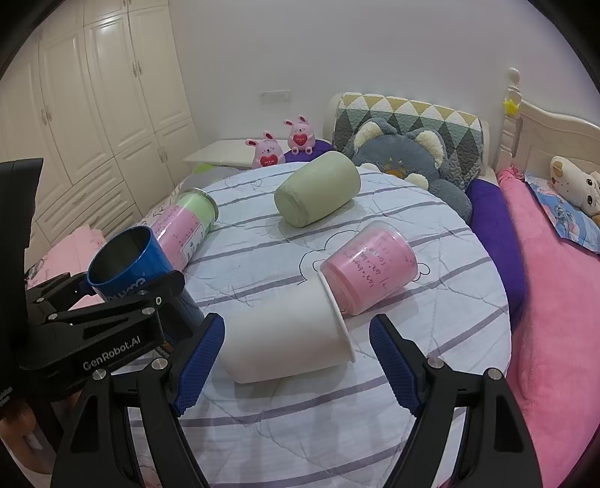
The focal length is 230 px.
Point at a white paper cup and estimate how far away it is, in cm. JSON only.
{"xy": [296, 332], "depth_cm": 13.7}
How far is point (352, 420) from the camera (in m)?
0.136
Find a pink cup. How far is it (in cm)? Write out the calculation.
Pixel: (375, 263)
Edge pixels: (350, 239), (387, 296)
Apparent span = √((387 − 350)² + (296 − 239)²) = 68 px
Real span ≈ 5.8 cm
Depth = focal length × real span / apparent span = 230 × 5.8 / 68 = 19.6 cm
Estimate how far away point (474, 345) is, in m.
0.155
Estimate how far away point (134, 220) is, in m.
1.576
